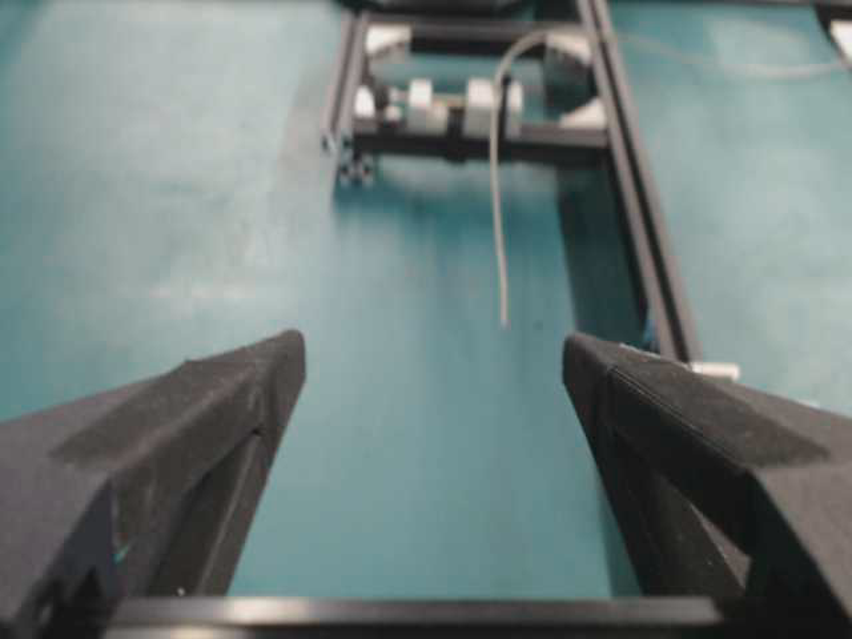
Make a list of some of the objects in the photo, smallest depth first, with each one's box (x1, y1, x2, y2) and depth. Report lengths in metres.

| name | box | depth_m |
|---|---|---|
| white plastic bracket | [406, 79, 449, 133] | 0.503 |
| white plastic bracket | [354, 85, 377, 120] | 0.511 |
| white plastic bracket | [559, 97, 607, 130] | 0.521 |
| white plastic bracket | [365, 24, 411, 59] | 0.580 |
| white plastic bracket | [546, 29, 592, 69] | 0.582 |
| white cable | [489, 29, 551, 327] | 0.590 |
| white cable | [602, 29, 852, 80] | 0.626 |

